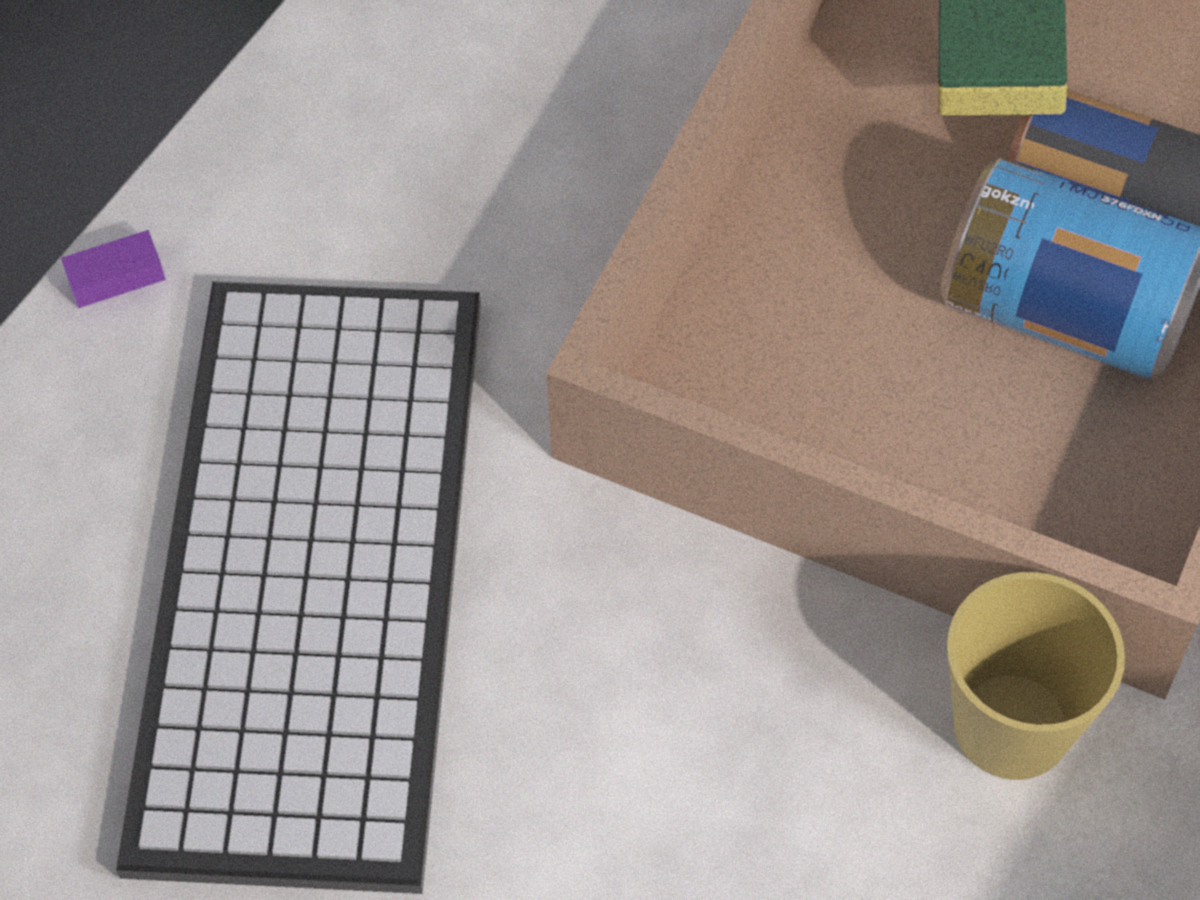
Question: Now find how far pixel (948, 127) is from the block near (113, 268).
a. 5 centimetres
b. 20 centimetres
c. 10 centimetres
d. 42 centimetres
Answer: d

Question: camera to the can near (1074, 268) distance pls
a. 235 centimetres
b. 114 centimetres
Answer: b

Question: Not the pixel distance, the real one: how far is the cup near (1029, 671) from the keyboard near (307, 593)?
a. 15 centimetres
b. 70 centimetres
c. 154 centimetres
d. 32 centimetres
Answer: d

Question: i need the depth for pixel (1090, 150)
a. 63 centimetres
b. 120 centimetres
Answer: b

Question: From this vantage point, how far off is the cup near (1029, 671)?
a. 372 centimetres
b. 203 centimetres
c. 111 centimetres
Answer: c

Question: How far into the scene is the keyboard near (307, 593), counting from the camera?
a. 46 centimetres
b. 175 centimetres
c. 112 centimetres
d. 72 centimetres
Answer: c

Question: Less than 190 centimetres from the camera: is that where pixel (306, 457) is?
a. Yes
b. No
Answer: a

